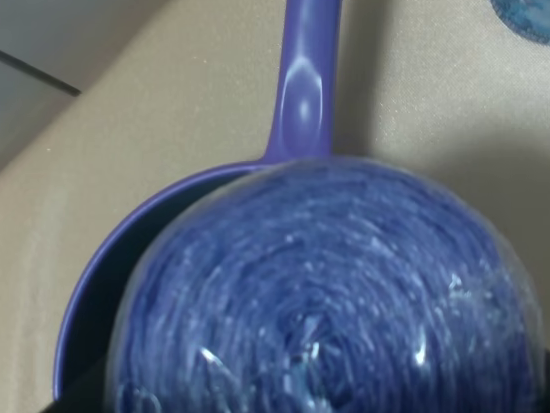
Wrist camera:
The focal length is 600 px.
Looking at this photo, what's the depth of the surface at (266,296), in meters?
0.076 meters
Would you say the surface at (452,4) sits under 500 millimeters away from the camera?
Yep
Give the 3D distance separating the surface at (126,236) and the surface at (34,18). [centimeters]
8.8 centimeters
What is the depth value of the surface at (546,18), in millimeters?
198 millimeters
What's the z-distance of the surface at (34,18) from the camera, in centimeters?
22.5 centimeters
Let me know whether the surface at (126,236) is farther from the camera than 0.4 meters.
Nope
